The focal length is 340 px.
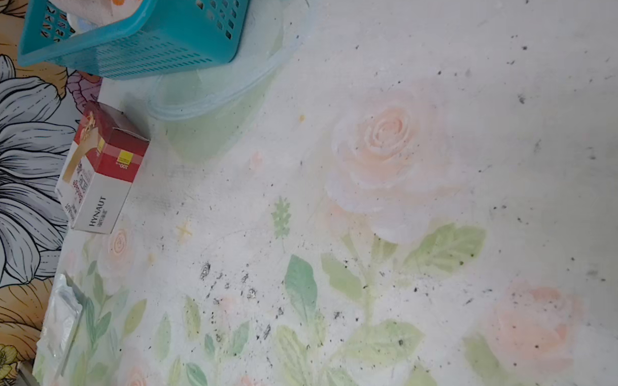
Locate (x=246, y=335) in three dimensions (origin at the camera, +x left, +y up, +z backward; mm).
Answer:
(54, -118, -291)

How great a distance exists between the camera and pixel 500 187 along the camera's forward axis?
0.197 metres

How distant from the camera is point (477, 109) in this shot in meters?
0.218

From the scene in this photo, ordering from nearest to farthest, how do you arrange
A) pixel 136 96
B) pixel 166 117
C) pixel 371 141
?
pixel 371 141, pixel 166 117, pixel 136 96

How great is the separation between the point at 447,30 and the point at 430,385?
222 mm

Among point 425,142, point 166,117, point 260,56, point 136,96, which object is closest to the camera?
point 425,142

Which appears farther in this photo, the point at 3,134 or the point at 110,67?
the point at 3,134

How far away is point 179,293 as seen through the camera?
36.1 centimetres

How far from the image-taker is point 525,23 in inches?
8.40

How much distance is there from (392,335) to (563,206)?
12.3cm

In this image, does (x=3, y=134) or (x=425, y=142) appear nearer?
(x=425, y=142)

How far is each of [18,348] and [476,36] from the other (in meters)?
0.764

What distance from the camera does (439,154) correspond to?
0.740 ft

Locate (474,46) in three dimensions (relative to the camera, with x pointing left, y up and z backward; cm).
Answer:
(-11.0, 8.8, -23.0)

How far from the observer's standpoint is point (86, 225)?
45.6 cm

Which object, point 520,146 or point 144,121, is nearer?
point 520,146

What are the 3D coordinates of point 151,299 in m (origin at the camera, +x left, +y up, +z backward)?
(0.176, -0.114, -0.390)

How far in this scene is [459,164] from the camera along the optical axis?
21.5 cm

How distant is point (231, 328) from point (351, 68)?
234 millimetres

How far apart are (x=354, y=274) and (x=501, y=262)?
0.097m

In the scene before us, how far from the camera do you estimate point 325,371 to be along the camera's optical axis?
0.774 ft

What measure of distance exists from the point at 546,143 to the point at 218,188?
28.5cm

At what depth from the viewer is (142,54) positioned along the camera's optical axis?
0.397 metres
